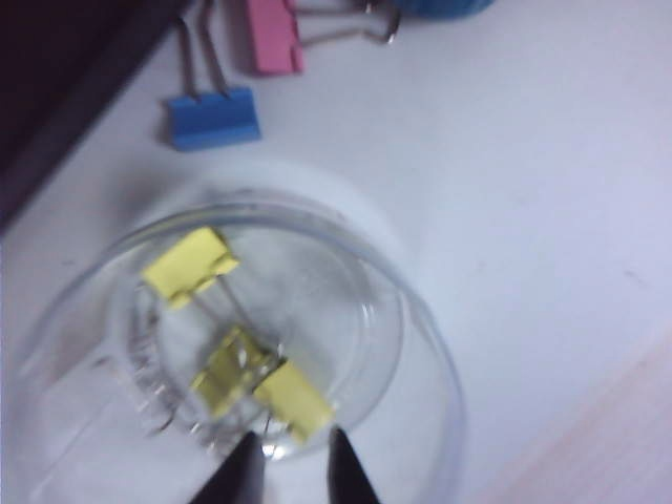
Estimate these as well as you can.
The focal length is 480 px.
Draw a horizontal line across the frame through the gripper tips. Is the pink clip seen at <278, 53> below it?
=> Nope.
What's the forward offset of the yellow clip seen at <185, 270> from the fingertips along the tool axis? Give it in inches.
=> That'd be 2.4 in.
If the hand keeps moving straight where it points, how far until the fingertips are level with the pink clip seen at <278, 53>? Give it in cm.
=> 8.9 cm more.
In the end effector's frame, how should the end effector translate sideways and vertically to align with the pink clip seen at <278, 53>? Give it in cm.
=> You'd move 1.1 cm left and 6.2 cm up.
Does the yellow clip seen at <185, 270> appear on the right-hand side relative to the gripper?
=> Nope
